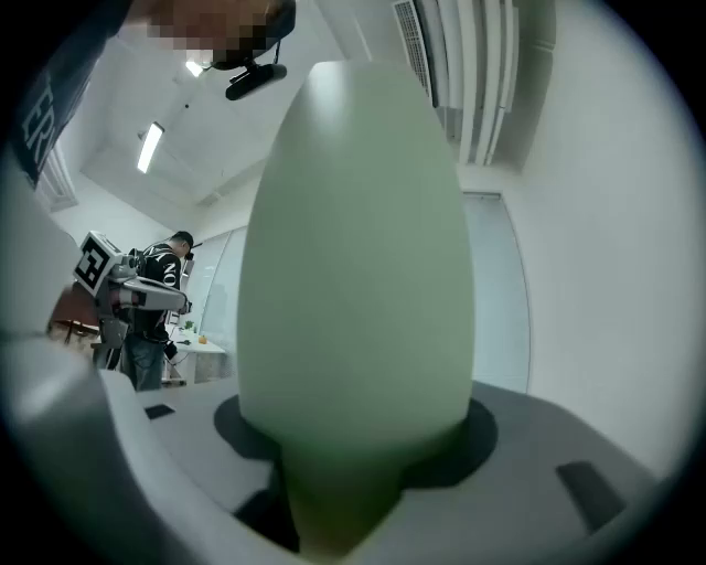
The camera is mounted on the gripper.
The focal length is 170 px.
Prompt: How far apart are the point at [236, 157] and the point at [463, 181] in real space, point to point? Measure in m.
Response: Roughly 3.21 m.

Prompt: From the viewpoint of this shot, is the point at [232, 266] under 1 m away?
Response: nope

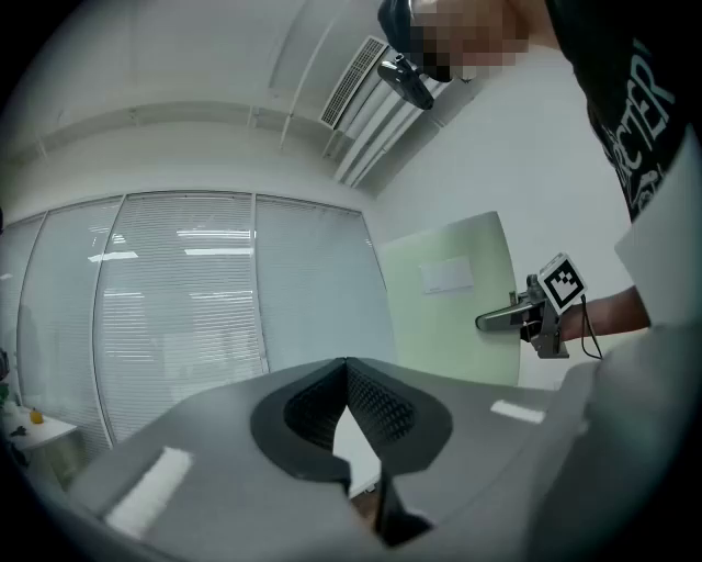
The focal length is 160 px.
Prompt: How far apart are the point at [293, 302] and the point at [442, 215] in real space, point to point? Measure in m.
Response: Roughly 1.52 m.

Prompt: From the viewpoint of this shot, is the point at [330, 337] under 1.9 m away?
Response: yep

